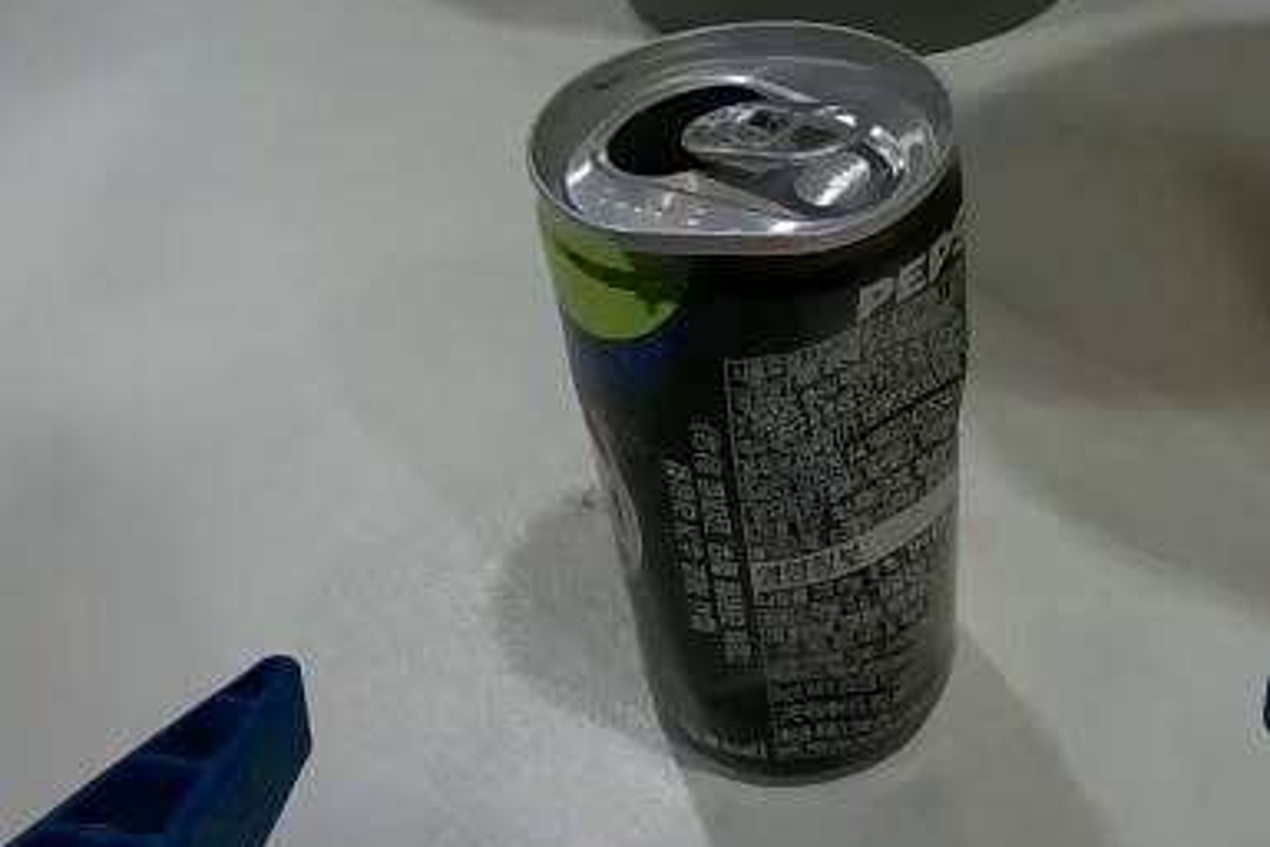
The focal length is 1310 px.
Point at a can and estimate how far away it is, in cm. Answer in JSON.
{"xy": [762, 292], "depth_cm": 14.1}
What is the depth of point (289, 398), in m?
0.281
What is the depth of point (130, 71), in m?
0.410
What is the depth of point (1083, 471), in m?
0.249
